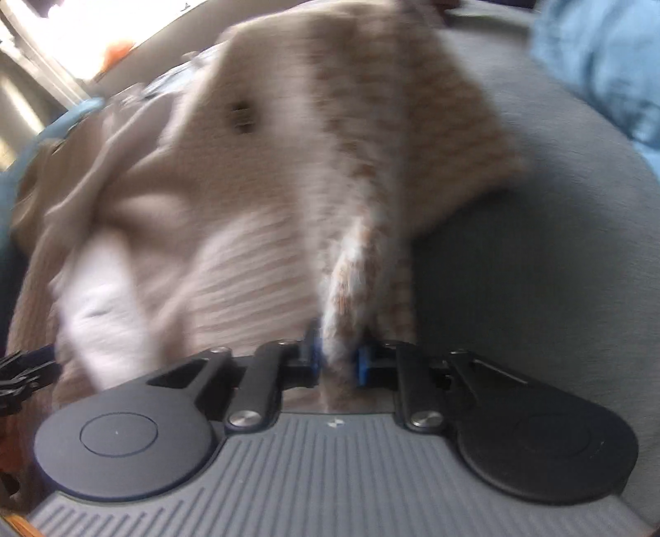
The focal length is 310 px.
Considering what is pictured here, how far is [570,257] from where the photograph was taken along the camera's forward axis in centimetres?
13.5

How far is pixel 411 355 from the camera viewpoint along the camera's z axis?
3.42 inches

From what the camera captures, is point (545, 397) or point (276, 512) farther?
point (545, 397)

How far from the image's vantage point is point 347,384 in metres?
0.10

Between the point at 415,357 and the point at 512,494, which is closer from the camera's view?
the point at 512,494

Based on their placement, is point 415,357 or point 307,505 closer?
point 307,505

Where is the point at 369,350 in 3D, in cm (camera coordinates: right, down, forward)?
(1.0, 2.5, 9.6)

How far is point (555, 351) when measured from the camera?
4.73 inches

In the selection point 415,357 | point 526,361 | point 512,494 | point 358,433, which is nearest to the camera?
point 512,494

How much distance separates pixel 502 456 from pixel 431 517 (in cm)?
2.0

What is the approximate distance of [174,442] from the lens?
0.05m

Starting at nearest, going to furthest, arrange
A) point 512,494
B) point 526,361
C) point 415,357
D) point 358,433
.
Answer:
point 512,494 → point 358,433 → point 415,357 → point 526,361

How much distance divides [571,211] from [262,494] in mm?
201

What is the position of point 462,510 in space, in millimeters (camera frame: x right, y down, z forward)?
(20, 38, 35)

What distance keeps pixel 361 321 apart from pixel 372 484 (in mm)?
59

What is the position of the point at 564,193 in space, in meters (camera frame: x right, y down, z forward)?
(0.144, -0.049, 0.152)

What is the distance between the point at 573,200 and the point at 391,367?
0.16 meters

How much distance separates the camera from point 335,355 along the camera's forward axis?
9.6cm

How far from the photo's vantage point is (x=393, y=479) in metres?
0.04

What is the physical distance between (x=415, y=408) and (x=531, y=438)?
28 mm

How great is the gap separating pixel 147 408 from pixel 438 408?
67 mm

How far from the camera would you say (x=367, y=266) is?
9.8 cm

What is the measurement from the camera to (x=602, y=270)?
124 mm
